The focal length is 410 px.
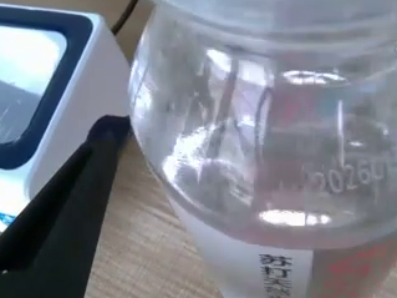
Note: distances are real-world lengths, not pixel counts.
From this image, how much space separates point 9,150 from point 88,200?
10.6 cm

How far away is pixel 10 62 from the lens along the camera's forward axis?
0.687ft

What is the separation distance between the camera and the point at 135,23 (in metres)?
0.29

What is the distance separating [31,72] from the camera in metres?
0.20

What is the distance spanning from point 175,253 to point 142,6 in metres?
0.19

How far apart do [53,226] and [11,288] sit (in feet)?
0.06

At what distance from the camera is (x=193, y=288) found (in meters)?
0.19

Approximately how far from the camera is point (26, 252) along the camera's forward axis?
8.3cm

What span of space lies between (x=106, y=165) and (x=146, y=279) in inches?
4.15

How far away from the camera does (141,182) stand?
0.746 ft

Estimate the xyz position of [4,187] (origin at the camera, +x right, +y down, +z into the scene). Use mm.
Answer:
(-82, 17, 180)

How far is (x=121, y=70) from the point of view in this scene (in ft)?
0.77

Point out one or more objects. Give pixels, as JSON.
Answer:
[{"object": "bottle", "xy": [306, 227]}]

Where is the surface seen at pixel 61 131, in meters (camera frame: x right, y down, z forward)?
(-0.063, -0.008, 0.196)

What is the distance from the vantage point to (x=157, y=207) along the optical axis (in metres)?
0.22
